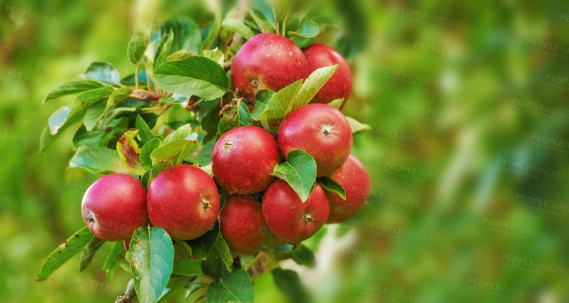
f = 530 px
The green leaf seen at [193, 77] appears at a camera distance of 49.2 centimetres.
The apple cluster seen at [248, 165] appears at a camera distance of 44.0 centimetres.
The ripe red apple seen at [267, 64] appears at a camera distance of 48.9 centimetres.
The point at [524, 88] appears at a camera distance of 47.5 centimetres.
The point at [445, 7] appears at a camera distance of 54.9 centimetres.
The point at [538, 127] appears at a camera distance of 47.7 centimetres.
